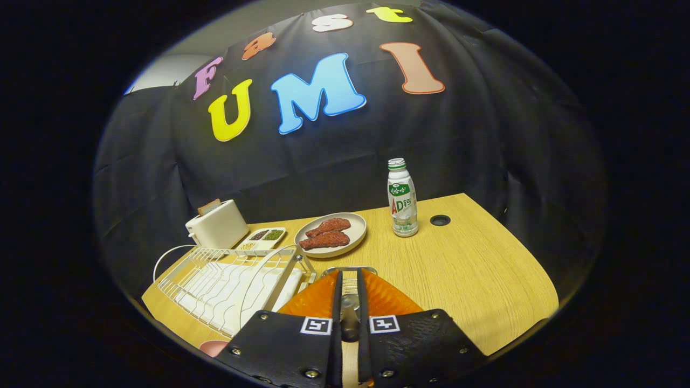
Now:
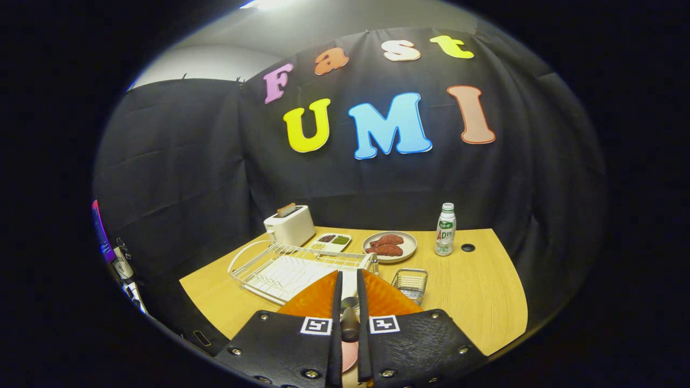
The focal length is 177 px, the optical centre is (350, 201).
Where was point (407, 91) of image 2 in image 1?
[333, 53]
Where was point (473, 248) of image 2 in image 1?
[447, 219]
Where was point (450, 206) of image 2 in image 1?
[399, 160]
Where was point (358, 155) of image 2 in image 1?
[282, 129]
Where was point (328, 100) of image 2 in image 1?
[250, 80]
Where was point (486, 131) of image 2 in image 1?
[432, 81]
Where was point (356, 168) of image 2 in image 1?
[283, 146]
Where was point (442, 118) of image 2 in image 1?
[376, 72]
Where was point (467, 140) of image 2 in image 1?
[409, 91]
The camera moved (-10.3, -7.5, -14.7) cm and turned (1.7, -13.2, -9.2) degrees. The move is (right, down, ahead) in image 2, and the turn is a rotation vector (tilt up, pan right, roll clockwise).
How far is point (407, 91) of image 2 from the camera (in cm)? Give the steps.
Match in image 1: (333, 53)
Lens distortion: too large to triangulate
Estimated depth ≈ 56.6 cm
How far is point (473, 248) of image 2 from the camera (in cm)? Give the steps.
Match in image 1: (447, 219)
Lens distortion: too large to triangulate
Estimated depth ≈ 48.4 cm
